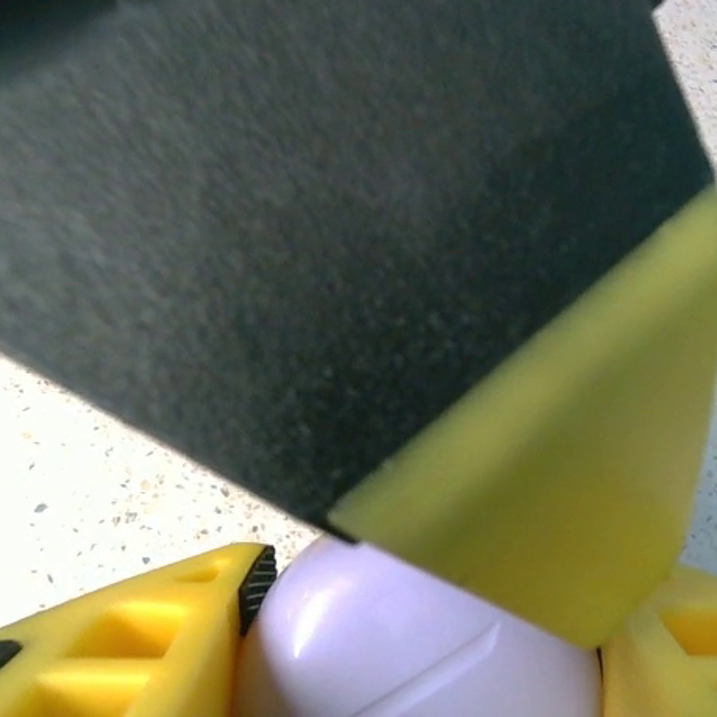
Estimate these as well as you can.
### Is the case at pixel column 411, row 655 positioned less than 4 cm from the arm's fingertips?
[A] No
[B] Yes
B

